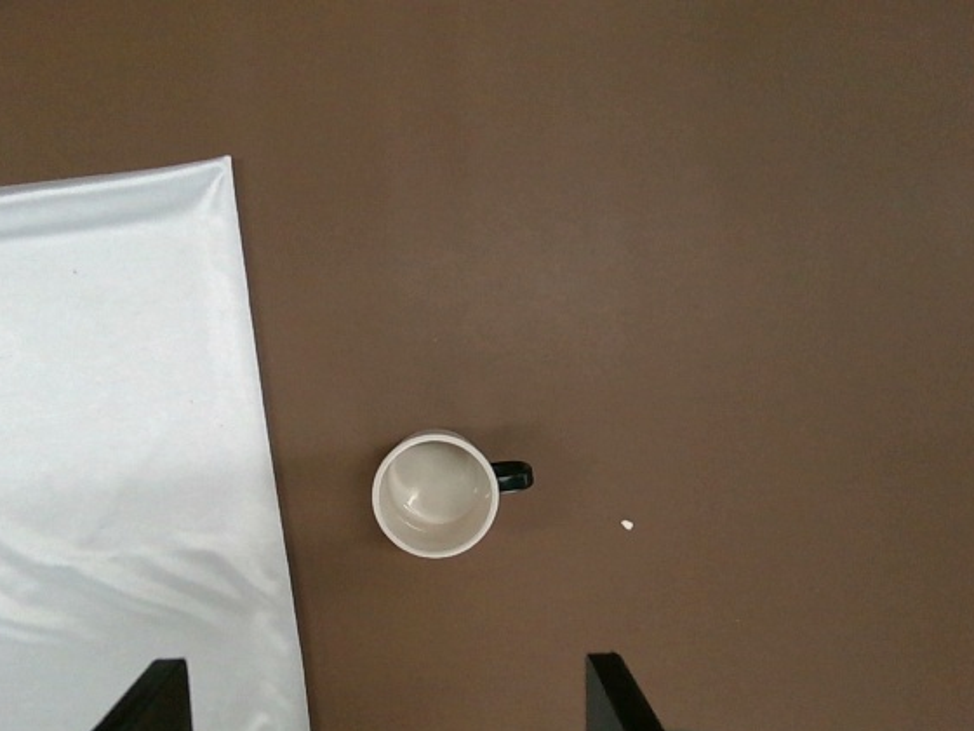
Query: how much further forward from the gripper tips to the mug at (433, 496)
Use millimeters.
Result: 424 mm
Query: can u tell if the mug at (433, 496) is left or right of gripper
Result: right
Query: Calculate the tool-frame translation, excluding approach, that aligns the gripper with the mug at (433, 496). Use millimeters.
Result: right 15 mm, down 57 mm
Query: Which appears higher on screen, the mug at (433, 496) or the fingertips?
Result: the mug at (433, 496)
